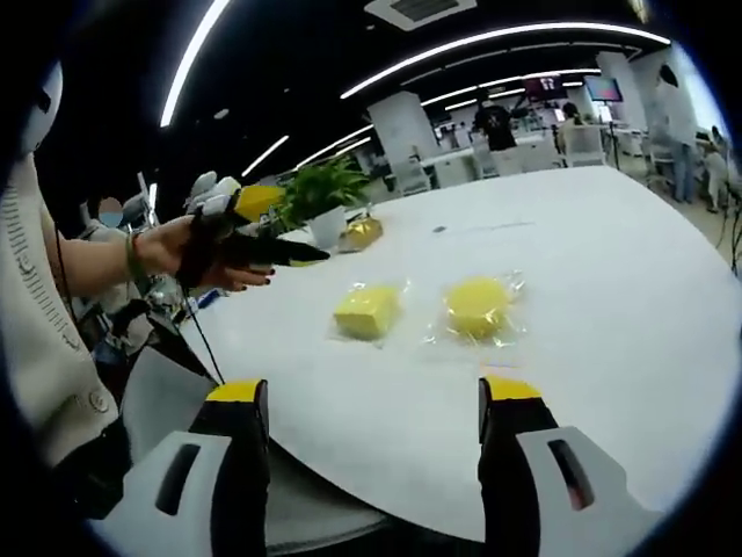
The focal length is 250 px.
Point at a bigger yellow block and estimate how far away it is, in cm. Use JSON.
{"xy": [366, 313], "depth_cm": 34.7}
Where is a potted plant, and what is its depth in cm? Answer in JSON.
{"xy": [320, 192], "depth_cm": 82.7}
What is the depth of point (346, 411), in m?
0.251
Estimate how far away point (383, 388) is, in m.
0.265
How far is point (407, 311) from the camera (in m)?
0.383
